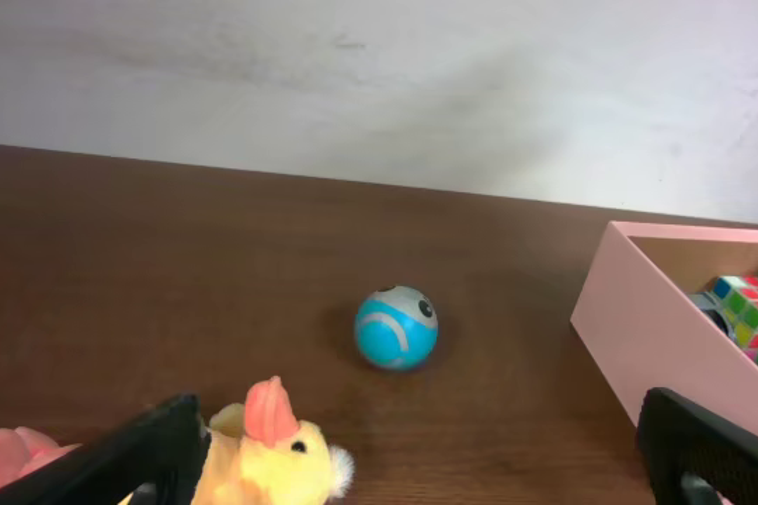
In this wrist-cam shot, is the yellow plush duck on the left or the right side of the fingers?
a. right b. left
b. left

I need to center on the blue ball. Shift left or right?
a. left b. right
a. left

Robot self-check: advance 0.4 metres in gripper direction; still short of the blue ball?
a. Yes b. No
b. No

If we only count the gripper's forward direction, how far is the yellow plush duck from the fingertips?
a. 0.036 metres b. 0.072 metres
b. 0.072 metres

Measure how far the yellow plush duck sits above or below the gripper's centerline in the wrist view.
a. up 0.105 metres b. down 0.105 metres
b. down 0.105 metres

